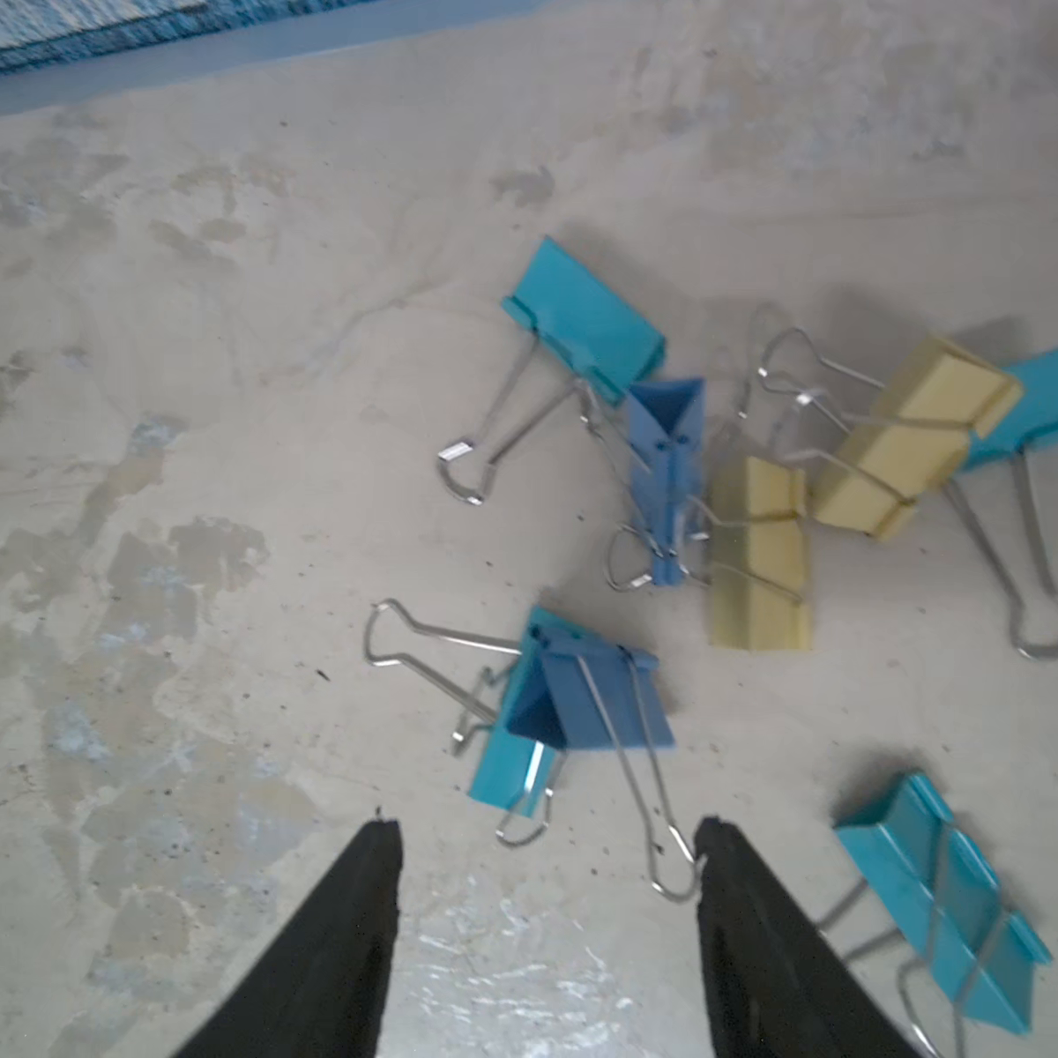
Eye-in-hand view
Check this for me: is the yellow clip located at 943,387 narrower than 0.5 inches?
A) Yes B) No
B
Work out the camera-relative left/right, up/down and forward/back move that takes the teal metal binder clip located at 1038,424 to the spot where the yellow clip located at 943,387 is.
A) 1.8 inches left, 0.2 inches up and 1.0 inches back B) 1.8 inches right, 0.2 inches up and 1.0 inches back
A
